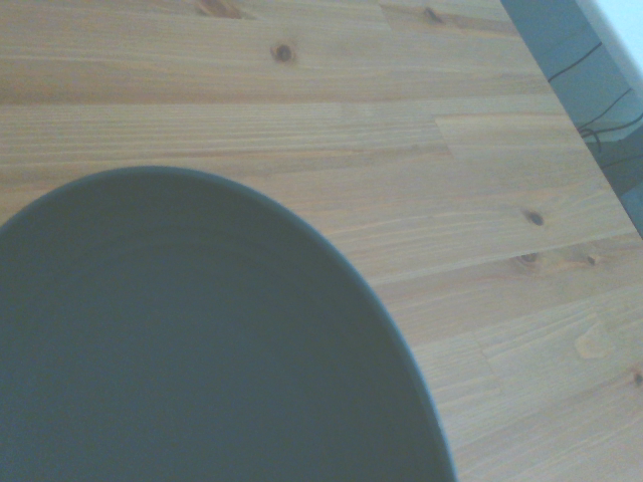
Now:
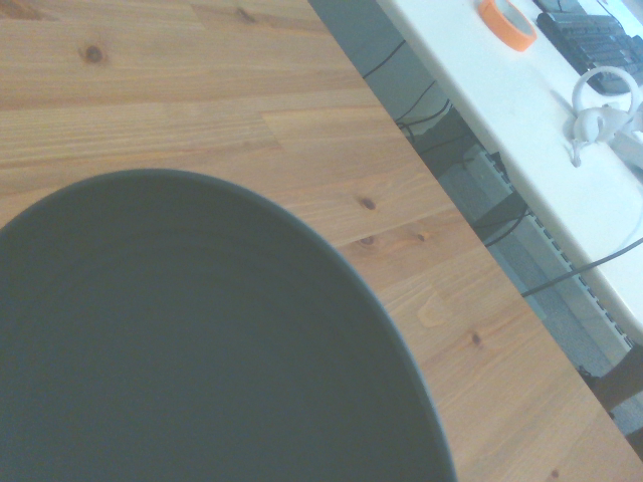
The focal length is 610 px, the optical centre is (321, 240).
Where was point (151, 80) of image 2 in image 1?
[332, 80]
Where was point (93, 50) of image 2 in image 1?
[284, 49]
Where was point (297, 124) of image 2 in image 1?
[470, 129]
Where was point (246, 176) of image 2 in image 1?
[410, 179]
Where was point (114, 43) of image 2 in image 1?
[303, 43]
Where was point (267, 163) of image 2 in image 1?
[433, 167]
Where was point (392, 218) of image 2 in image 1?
[560, 236]
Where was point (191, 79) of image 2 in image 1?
[370, 80]
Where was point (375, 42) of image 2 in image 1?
[569, 42]
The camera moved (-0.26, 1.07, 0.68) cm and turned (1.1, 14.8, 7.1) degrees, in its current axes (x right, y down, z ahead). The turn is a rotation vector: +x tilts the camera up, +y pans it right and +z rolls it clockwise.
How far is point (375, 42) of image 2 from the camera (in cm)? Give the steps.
In image 1: (569, 42)
Lens distortion: small
With the camera's turn undone = (569, 42) rotated by (-1.1, -14.8, -7.1) degrees = (376, 49)
Disparity in y = 49 − 42 = 7 px, too small to triangulate
Depth ≈ 113.1 cm
